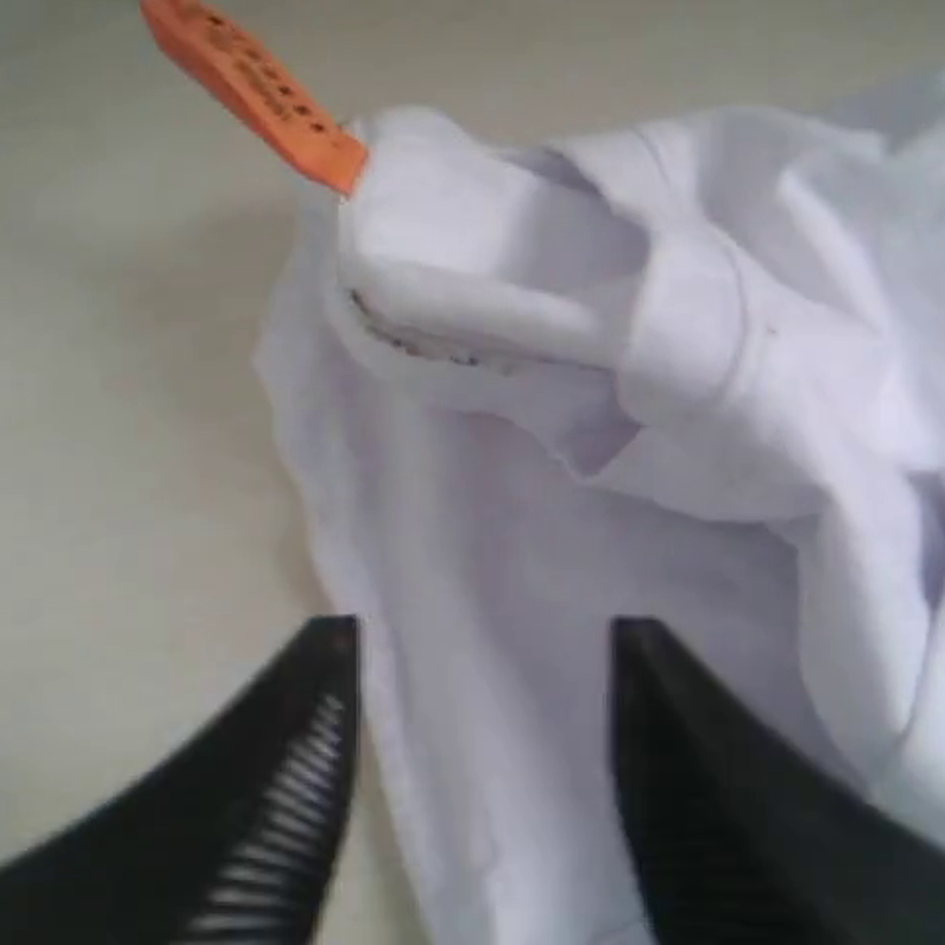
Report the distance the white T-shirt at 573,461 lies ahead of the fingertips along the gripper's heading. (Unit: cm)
11.1

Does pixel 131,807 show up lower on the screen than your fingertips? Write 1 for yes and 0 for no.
1

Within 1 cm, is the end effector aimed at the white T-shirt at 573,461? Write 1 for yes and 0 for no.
0

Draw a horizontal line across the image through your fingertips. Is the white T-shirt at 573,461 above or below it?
above

